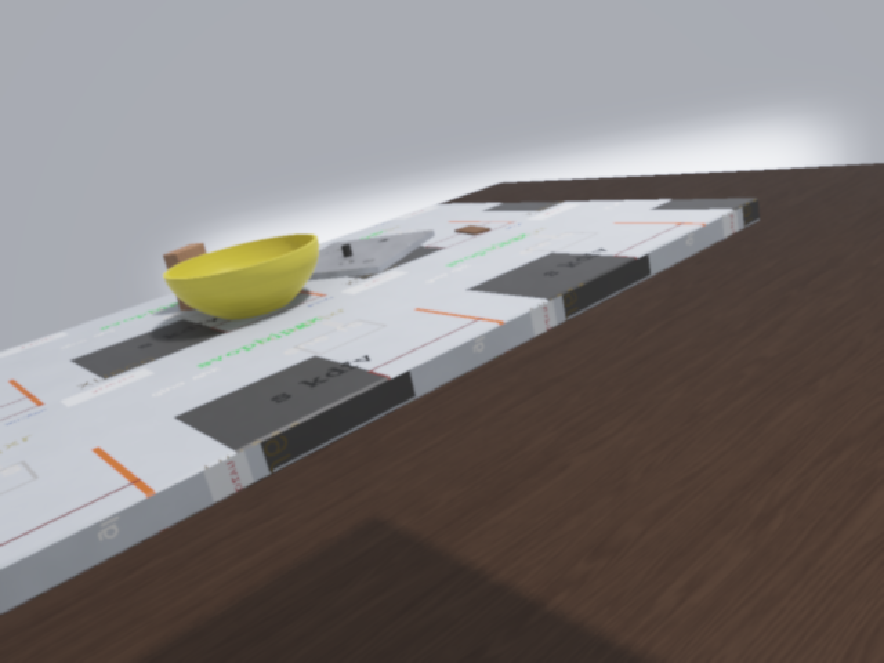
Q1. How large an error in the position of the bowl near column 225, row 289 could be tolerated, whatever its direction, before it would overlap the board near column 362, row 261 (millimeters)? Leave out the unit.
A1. 34

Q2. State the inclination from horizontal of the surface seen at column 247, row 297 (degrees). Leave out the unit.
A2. 52

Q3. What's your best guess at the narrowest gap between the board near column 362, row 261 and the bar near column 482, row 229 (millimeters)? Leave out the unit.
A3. 30

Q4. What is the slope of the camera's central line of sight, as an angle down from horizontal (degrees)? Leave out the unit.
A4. 18

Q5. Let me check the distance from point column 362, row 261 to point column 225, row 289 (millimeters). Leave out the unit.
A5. 231

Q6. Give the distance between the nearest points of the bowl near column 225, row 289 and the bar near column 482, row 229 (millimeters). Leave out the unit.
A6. 238

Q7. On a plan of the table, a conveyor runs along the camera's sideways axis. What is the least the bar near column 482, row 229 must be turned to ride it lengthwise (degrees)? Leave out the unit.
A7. 63

